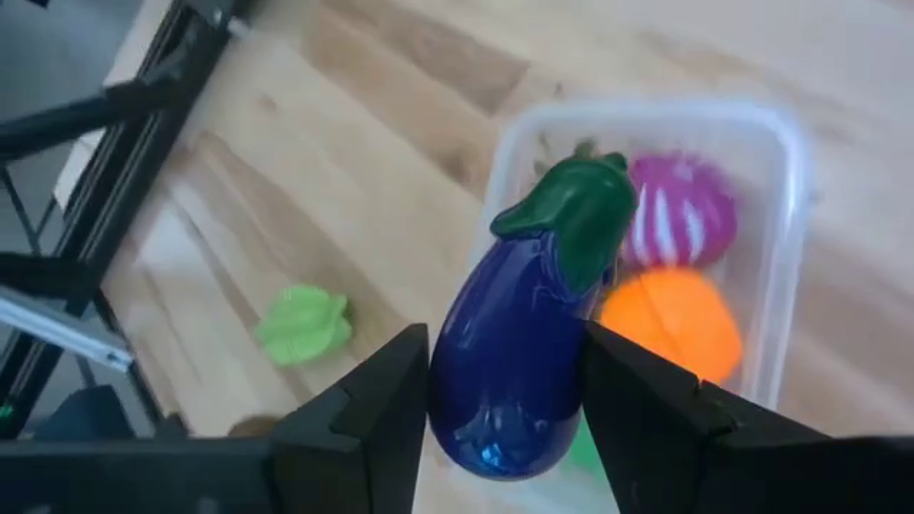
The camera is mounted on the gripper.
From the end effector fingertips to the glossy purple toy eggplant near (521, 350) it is 0.02 metres.
